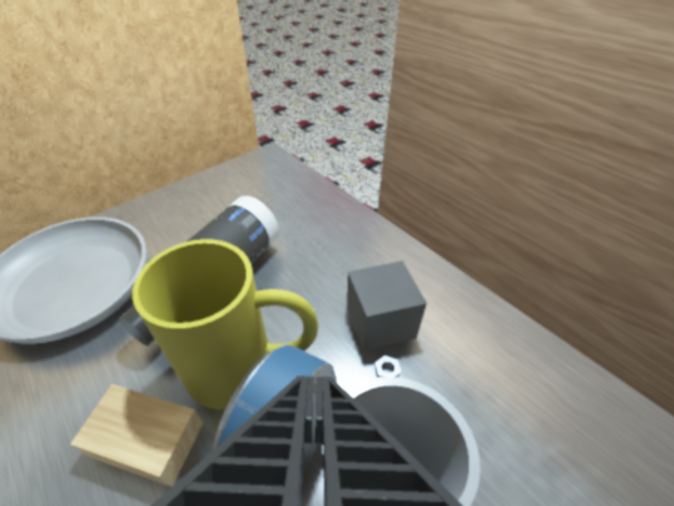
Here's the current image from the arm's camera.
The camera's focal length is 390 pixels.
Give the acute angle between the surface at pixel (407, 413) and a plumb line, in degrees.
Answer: 6
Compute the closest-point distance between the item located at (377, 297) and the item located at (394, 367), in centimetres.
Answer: 1.3
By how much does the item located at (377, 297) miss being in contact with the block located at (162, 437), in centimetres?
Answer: 12.8
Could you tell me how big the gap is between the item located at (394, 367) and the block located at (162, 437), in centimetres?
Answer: 12.7
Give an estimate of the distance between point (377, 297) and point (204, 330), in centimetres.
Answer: 12.9
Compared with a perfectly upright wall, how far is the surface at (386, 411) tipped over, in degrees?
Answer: 6
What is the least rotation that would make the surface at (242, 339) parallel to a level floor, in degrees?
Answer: 90
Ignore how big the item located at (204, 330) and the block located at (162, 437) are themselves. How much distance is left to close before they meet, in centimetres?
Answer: 1.1
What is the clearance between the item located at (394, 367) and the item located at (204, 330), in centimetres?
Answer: 5.2
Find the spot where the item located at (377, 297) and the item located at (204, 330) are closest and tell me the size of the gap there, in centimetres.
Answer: 3.6
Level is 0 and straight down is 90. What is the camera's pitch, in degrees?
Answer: 44
